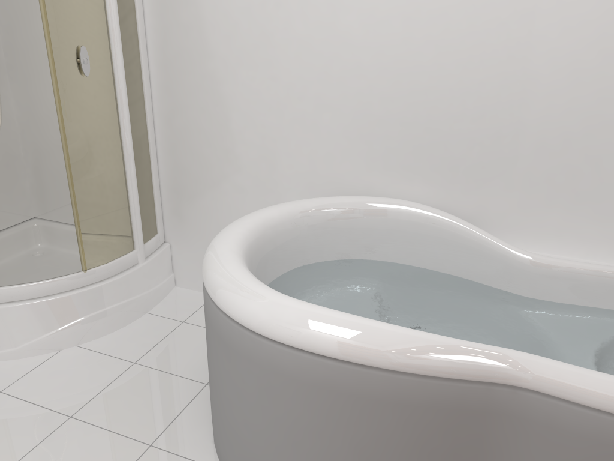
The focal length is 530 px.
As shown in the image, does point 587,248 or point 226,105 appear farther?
point 226,105

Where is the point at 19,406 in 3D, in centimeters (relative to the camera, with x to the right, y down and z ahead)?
(-101, 62, 187)

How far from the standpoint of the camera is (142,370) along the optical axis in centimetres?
207

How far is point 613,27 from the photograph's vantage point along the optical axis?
5.37 ft

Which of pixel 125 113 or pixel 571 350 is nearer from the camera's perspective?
pixel 571 350

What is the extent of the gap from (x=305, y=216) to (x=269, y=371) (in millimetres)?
752

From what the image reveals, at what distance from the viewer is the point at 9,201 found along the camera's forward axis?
276 centimetres

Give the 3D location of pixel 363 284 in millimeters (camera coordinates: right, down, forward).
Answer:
(194, 186, 1819)

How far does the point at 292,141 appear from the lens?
2184 mm

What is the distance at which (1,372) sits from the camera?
204 cm

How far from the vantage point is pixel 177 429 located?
1.77 metres

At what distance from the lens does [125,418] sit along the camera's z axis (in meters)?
1.82

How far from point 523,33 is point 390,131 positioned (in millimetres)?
549

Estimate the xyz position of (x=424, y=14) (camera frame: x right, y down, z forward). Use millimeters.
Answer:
(405, -744, 1829)

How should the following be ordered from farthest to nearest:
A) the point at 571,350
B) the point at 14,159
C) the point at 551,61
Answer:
the point at 14,159
the point at 551,61
the point at 571,350

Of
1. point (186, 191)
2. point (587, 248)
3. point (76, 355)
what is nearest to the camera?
point (587, 248)

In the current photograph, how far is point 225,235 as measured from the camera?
1648 mm

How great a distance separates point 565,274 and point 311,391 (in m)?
0.96

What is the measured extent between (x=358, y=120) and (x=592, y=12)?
830 mm

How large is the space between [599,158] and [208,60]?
4.99ft

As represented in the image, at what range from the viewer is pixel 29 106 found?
8.71 feet

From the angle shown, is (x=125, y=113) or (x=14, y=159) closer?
(x=125, y=113)

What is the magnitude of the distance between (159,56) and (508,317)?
1742mm
